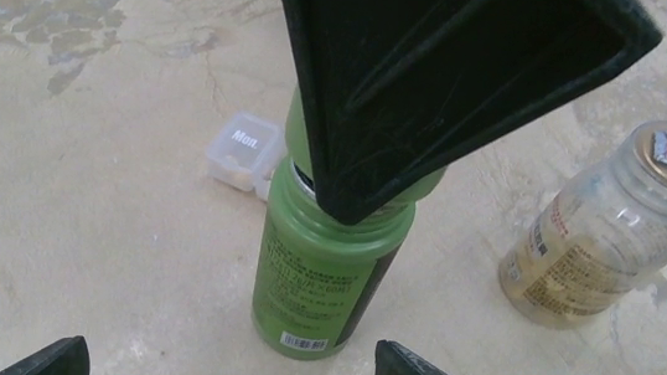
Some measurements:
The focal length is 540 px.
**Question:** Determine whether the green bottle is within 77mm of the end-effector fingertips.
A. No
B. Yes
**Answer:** B.

